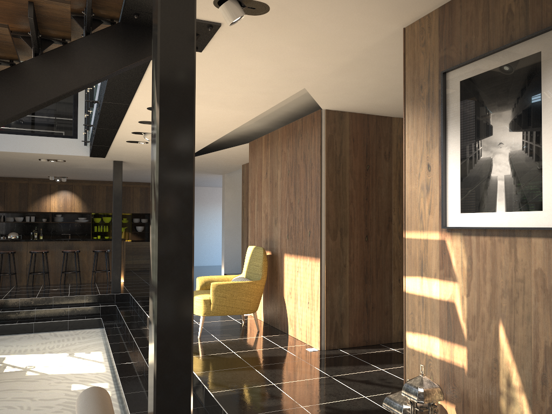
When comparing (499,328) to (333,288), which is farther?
(333,288)

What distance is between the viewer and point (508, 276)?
2371 millimetres

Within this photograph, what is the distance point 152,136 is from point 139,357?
4.46 meters

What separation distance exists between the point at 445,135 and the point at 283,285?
3.84 metres

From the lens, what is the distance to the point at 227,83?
441 cm

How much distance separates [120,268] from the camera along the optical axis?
9.75 meters

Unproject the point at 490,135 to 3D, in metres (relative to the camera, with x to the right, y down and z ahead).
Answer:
(1.10, -0.40, 2.46)

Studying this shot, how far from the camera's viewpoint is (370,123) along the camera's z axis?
5.60m

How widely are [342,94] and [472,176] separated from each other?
2.45 metres

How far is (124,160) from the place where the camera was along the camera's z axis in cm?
979

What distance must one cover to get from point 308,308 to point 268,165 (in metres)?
2.20

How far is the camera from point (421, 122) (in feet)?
9.79

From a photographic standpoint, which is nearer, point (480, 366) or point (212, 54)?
point (480, 366)

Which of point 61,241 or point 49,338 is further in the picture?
point 61,241

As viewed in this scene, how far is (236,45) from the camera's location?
348 centimetres

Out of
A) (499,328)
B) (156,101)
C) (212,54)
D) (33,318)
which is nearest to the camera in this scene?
(156,101)

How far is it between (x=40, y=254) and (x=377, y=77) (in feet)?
31.1

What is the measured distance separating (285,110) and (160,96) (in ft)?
15.4

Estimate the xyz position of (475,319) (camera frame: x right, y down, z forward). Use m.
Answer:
(1.07, 0.57, 2.56)

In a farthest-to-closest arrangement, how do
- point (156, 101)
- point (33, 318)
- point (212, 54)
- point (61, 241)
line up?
point (61, 241)
point (33, 318)
point (212, 54)
point (156, 101)

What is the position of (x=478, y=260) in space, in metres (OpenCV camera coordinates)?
(1.08, 0.25, 2.55)

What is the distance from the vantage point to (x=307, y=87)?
452cm

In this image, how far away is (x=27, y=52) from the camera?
3215 millimetres
